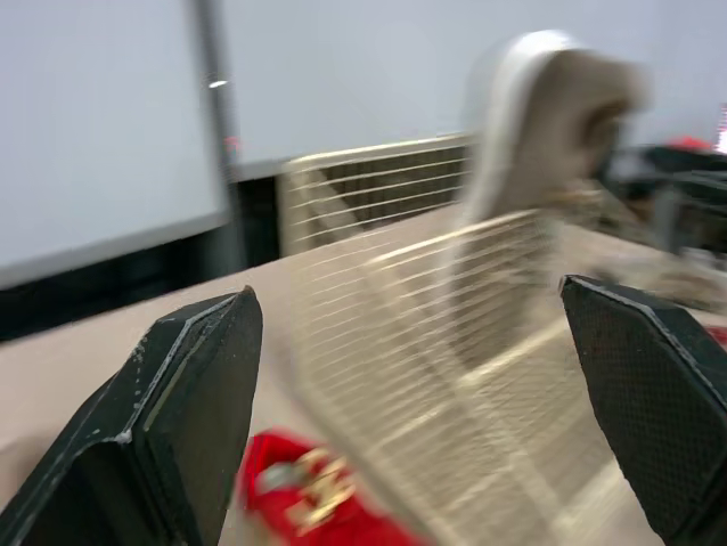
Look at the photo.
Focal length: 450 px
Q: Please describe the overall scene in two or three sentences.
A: Two dark, textured gripper fingers extend into view from the left and right over a pale tabletop. Between them are a cream-coloured wire structure, a beige and white object resembling a shoe, and a red item with gold-coloured and grey parts. The background is blurred and includes pale panels separated by a grey post, with dark items at the right.
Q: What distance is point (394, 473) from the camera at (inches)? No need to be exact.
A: 13 in.
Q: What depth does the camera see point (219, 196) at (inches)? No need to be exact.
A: Somewhere near 29 in.
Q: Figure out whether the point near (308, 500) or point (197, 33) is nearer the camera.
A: The point near (308, 500) is nearer the lens.
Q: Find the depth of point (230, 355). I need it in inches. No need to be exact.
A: 3 in from the camera.
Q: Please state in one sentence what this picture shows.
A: The picture shows two dark gripper fingers above a pale surface that holds a cream wire rack or basket, a beige and white shoe-like object, and a red item with gold-coloured details.
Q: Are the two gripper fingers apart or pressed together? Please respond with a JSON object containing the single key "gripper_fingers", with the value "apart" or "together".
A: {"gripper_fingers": "apart"}
